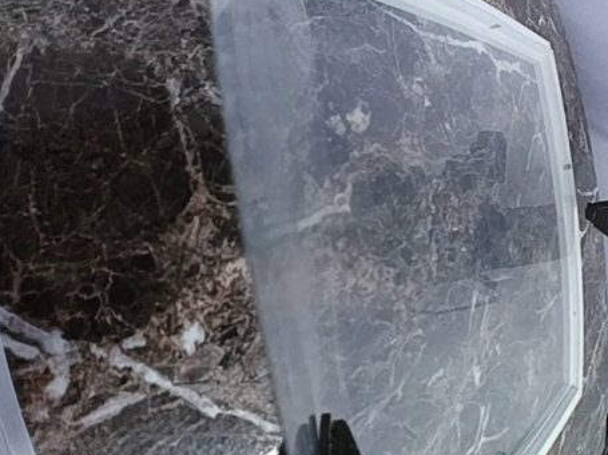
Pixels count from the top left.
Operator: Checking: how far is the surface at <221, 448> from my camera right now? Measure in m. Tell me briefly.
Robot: Relative to the camera, the surface at <221, 448> sits at a depth of 0.133 meters.
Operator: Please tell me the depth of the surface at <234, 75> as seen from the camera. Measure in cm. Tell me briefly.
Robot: The estimated depth of the surface at <234, 75> from the camera is 13.7 centimeters.
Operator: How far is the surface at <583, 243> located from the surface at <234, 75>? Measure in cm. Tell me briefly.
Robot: The estimated distance from the surface at <234, 75> to the surface at <583, 243> is 43.0 centimeters.
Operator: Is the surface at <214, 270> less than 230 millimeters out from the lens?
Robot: yes
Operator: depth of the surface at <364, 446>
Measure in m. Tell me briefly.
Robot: The distance from the camera to the surface at <364, 446> is 0.176 meters.
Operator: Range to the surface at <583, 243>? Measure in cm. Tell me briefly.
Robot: The camera sees the surface at <583, 243> at a depth of 42.1 centimeters.
